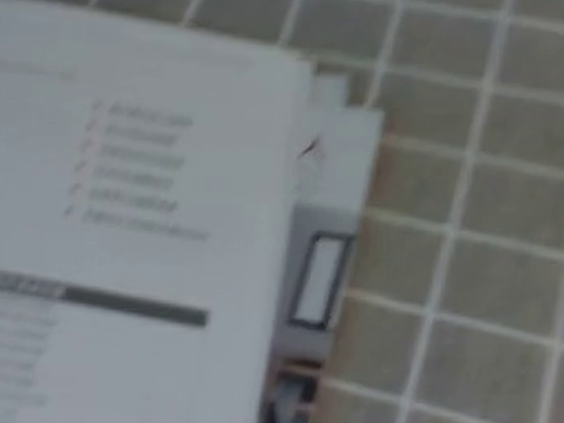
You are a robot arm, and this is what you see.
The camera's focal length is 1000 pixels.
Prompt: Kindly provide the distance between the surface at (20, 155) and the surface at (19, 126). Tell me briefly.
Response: The real-world distance between the surface at (20, 155) and the surface at (19, 126) is approximately 1.6 centimetres.

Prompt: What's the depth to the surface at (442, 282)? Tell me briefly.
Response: Measured from the camera, the surface at (442, 282) is 39.2 centimetres away.

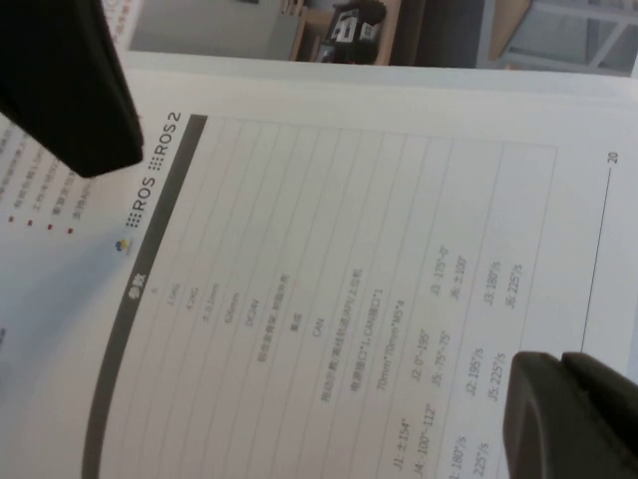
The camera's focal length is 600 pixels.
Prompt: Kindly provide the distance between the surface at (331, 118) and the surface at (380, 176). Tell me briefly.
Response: The real-world distance between the surface at (331, 118) and the surface at (380, 176) is approximately 3.0 centimetres.

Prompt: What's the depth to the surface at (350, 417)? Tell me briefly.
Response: Measured from the camera, the surface at (350, 417) is 16.5 centimetres away.

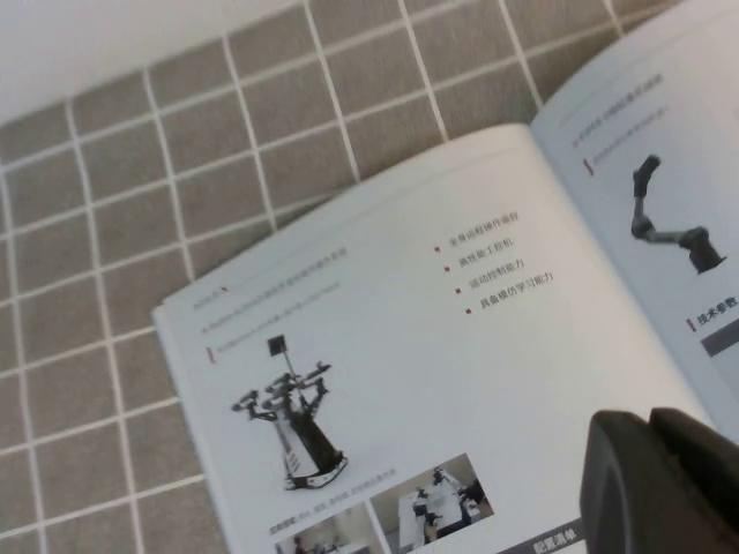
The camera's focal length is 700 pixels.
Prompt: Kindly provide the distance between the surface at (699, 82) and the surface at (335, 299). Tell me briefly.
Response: The real-world distance between the surface at (699, 82) and the surface at (335, 299) is approximately 18.8 centimetres.

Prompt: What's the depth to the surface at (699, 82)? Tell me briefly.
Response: Measured from the camera, the surface at (699, 82) is 30.6 centimetres away.

